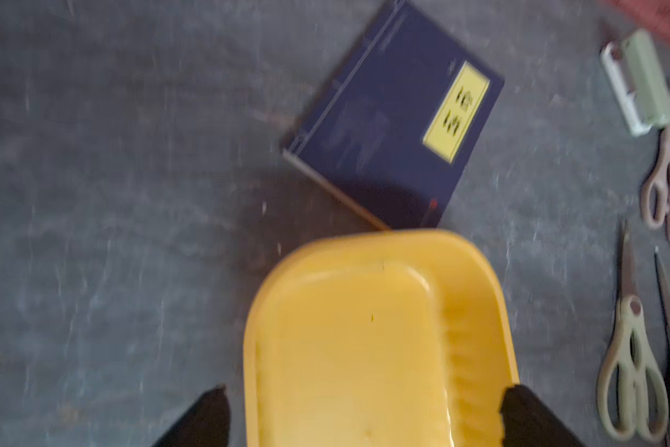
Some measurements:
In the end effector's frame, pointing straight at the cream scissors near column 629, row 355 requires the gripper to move down.
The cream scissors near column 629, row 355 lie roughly 364 mm from the fingertips.
